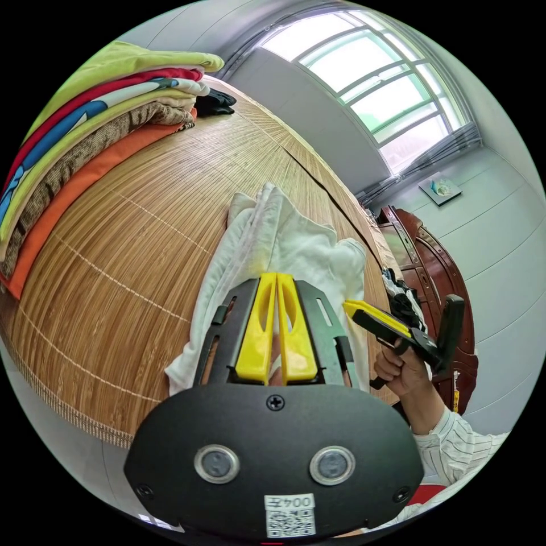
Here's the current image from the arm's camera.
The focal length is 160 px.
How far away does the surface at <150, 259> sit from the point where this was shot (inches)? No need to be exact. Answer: around 8 inches
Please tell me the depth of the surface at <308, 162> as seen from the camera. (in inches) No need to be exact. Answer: around 51 inches
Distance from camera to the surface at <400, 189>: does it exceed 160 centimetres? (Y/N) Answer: Y
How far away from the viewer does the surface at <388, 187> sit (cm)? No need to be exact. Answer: around 331 centimetres
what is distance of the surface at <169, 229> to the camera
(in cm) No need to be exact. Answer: around 25 centimetres
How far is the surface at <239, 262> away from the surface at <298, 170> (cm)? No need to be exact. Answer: around 101 centimetres
